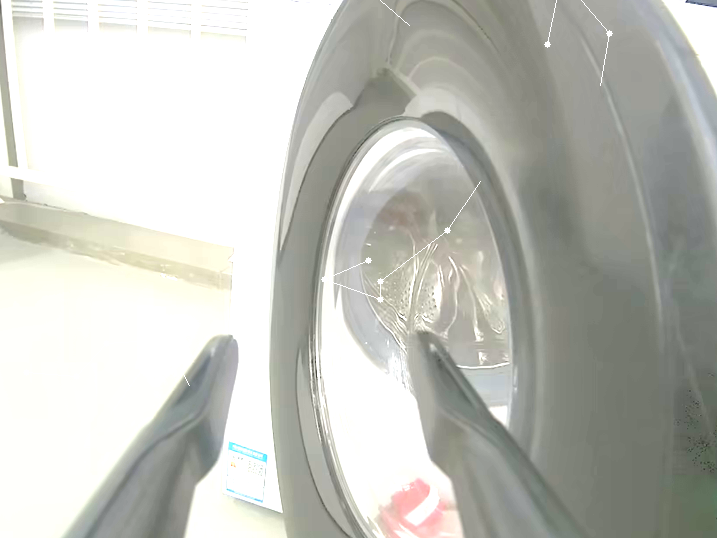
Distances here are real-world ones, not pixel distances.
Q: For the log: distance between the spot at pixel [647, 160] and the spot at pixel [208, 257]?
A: Around 1.49 meters.
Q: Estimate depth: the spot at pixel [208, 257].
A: Depth: 1.47 meters.
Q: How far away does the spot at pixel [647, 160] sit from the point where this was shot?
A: The depth is 0.10 meters.
